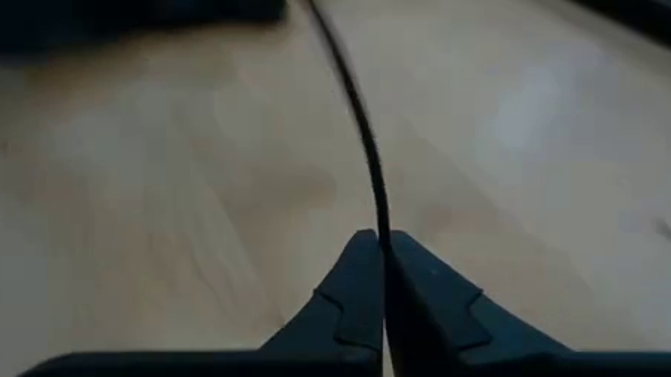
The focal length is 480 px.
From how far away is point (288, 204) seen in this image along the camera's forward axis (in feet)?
0.587

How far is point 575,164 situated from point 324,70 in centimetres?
11.6

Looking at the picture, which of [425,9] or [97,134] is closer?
[97,134]

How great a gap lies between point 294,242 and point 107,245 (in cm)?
7.0

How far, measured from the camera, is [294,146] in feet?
0.648

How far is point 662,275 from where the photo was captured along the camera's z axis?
0.146 meters

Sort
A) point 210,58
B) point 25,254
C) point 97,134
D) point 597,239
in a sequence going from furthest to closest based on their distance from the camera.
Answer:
1. point 210,58
2. point 97,134
3. point 25,254
4. point 597,239

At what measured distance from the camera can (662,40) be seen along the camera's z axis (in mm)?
213

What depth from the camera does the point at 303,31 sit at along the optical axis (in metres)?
0.247

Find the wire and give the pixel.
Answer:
(362, 125)

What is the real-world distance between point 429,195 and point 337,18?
124 millimetres

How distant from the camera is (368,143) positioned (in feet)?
0.635

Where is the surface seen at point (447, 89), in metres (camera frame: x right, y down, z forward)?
(0.049, -0.043, 0.209)

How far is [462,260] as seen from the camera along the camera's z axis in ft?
0.514

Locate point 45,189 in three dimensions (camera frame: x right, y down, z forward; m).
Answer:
(-0.120, 0.000, 0.198)

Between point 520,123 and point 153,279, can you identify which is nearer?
point 153,279

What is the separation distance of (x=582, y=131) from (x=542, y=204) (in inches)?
1.62

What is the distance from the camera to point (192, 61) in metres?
0.242
